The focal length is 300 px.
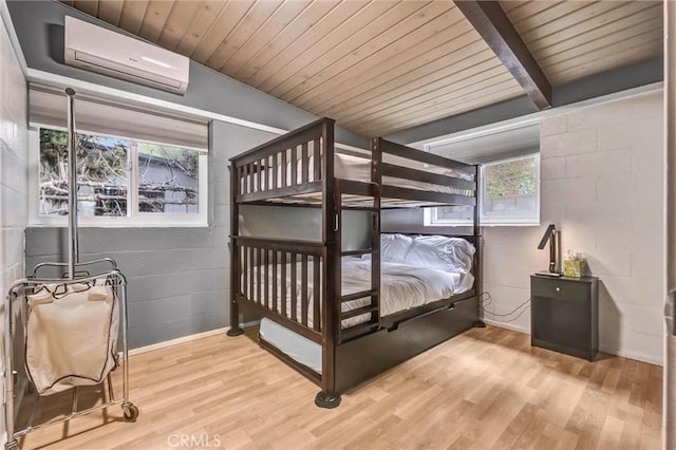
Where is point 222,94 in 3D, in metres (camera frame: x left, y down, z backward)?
(1.12, -1.27, -2.92)

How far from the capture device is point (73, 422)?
1.59 metres

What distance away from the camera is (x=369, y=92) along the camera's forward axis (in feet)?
10.1

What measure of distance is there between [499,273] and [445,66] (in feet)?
6.73

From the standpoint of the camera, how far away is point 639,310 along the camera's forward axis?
2305mm

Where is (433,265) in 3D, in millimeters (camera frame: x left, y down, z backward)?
(-994, 423, -3125)

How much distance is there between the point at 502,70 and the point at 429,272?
1.80 meters

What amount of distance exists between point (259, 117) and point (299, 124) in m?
0.52

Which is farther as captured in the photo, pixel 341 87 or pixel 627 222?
pixel 341 87

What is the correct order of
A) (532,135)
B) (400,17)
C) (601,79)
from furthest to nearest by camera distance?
1. (532,135)
2. (601,79)
3. (400,17)

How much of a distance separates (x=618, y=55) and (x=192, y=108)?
342 centimetres

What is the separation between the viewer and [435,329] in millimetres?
2545

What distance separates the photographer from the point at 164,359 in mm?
2314

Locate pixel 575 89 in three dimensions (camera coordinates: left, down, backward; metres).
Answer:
(-2.04, -1.17, -2.59)

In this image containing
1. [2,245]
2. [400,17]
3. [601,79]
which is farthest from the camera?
[601,79]

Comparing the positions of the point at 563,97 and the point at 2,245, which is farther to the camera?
the point at 563,97

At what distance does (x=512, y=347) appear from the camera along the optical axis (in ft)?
8.36

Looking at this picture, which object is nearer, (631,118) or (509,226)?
(631,118)

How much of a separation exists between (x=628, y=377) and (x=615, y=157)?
1.62m

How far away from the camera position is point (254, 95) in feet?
10.3

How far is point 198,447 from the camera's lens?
55.7 inches

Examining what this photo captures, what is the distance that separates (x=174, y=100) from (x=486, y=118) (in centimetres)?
305

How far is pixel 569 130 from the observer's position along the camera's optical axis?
103 inches
